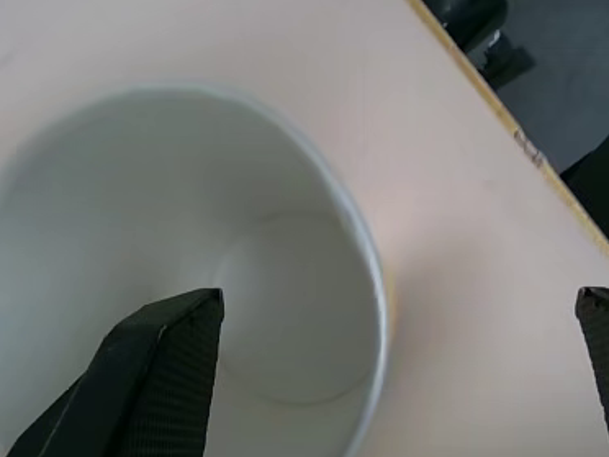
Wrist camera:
Is the spot at pixel <428, 85> nearer the camera than the spot at pixel <40, 294>, or is it the reverse?
The spot at pixel <40, 294>, it seems.
Guess how far the spot at pixel <149, 326> is from the lens.
Around 3.2 in.
Work out whether the spot at pixel <526, 51> or the spot at pixel <523, 312> is the more distant one.
The more distant is the spot at pixel <526, 51>.
How far does the camera sit from the spot at pixel <446, 374>?
The depth is 7.1 in.
What distance is there between the spot at pixel <523, 312> and the spot at pixel <446, 374>?
I'd say 1.1 in.
how far away is the spot at pixel <392, 230> from the camera in this shot
Looks like 7.4 in.
